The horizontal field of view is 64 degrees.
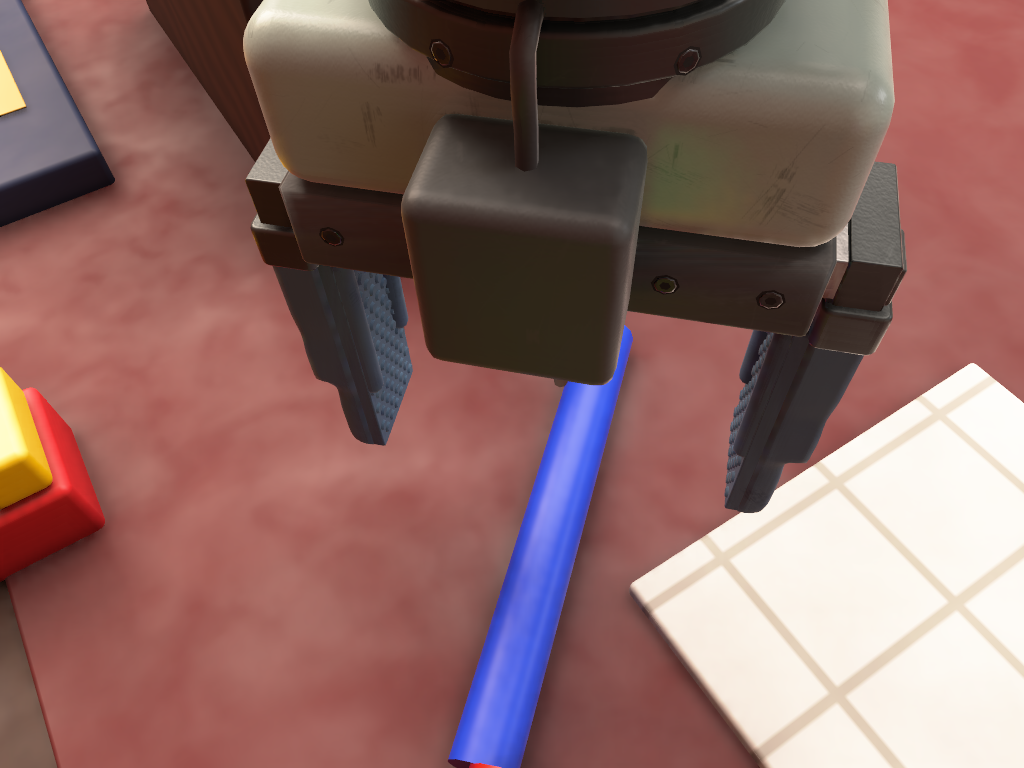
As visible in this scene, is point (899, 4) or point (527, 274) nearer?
point (527, 274)

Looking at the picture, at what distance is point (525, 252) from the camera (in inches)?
4.36

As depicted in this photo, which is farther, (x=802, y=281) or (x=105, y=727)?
(x=105, y=727)

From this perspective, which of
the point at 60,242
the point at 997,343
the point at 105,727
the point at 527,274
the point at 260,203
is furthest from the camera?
the point at 60,242

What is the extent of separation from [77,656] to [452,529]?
12.3cm

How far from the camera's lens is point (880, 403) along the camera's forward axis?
0.300m

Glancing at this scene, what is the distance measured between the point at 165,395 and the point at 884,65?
10.87 inches

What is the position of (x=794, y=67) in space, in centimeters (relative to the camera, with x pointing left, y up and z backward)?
(-3.8, 4.2, -10.9)

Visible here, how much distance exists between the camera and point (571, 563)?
0.844 ft

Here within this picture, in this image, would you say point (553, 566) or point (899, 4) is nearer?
point (553, 566)

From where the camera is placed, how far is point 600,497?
281 mm

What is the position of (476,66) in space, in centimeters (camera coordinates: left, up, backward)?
(0.5, 4.1, -10.6)

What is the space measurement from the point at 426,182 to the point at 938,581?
223 mm

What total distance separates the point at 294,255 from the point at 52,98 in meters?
0.305

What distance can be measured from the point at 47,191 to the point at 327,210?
292mm

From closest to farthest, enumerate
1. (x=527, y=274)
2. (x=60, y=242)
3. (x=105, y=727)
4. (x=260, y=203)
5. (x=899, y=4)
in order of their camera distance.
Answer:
(x=527, y=274), (x=260, y=203), (x=105, y=727), (x=60, y=242), (x=899, y=4)

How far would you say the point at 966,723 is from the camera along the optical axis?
231 millimetres

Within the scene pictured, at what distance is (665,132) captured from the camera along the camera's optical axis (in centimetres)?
11.5

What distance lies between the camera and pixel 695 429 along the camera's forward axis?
0.296 metres

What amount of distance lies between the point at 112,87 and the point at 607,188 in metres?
0.411

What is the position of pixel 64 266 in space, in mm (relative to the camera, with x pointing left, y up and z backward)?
(194, 51, -354)

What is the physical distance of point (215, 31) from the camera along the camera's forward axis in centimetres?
32.2

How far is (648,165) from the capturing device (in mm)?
121
